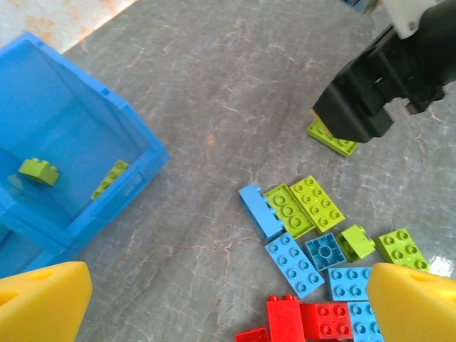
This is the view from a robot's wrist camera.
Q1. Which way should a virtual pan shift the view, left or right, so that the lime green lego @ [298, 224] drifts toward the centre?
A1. right

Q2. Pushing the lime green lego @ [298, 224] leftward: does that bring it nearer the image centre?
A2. yes

